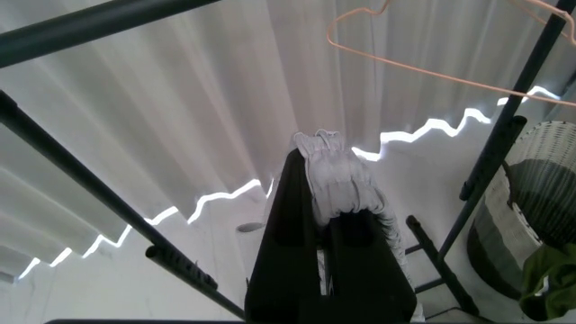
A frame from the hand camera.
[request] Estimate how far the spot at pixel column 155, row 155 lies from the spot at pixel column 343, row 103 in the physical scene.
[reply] About 80.1 cm.
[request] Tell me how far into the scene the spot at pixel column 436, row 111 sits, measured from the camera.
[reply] I'd estimate 146.1 cm.
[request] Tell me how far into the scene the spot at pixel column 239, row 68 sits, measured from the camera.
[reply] Depth: 101.1 cm.
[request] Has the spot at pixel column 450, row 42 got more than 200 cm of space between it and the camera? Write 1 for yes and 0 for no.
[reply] 0
